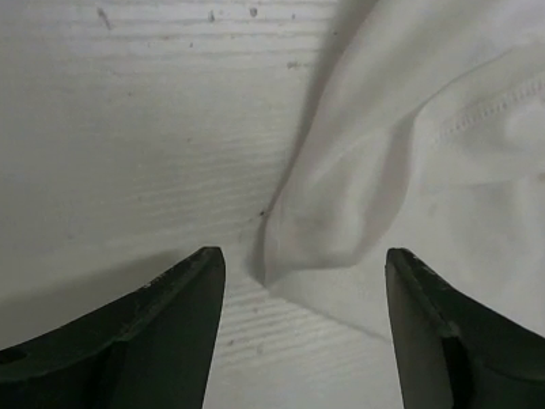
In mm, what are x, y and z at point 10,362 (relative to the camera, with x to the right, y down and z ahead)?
(-36, 22, 76)

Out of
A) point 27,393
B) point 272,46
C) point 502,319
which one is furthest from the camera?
point 272,46

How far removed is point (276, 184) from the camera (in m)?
0.173

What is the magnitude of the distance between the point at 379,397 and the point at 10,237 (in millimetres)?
143

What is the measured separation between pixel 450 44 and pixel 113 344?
0.164 metres

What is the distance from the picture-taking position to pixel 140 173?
6.15 inches

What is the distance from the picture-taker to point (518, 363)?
65 mm

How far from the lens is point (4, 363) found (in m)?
0.075

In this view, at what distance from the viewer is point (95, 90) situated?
148mm

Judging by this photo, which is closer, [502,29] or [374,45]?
[374,45]

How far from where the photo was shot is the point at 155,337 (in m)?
0.097

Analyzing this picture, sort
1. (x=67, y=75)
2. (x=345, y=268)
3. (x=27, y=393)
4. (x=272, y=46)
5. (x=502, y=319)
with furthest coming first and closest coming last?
1. (x=345, y=268)
2. (x=272, y=46)
3. (x=67, y=75)
4. (x=502, y=319)
5. (x=27, y=393)

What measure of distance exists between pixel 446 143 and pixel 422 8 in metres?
0.050

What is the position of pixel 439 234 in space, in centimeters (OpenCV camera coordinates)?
(6.6, 1.2, 20.4)

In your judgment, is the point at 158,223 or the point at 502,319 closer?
the point at 502,319

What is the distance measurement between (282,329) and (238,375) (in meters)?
0.021

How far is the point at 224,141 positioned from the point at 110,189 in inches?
1.42

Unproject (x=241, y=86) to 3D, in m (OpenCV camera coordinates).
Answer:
(-0.009, -0.036, 0.164)

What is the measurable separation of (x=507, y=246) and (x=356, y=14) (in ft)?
0.389

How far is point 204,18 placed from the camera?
0.156 metres

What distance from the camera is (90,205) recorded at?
0.500ft

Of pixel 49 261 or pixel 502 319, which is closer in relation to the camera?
pixel 502 319

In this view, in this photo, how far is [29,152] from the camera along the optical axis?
0.144 metres
